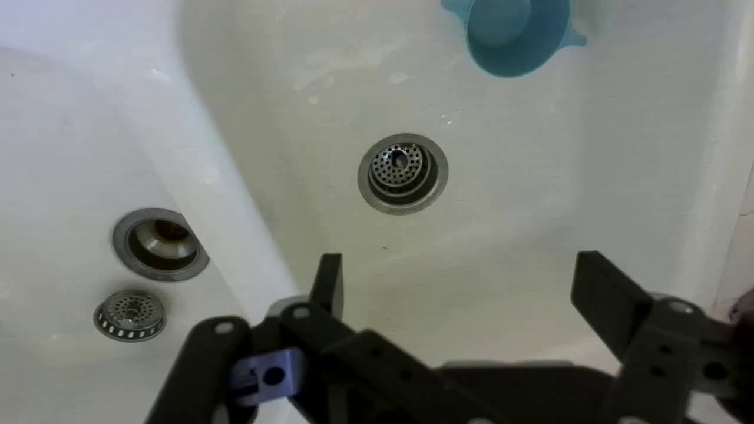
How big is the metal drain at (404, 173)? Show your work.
Physical size ≈ 11.4 cm
Opposite edges: (358, 173), (447, 173)
Size in pixels = 447 - 358 = 89 px
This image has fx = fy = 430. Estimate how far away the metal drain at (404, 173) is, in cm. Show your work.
Depth = focal length × physical size / size in pixels = 430 × 11.4 / 89 = 55.1 cm
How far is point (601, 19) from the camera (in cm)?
45.6
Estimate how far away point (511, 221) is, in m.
0.596
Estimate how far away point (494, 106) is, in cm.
50.6
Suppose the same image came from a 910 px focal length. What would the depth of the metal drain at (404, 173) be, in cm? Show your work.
Depth = focal length × physical size / size in pixels = 910 × 11.4 / 89 = 116.6 cm
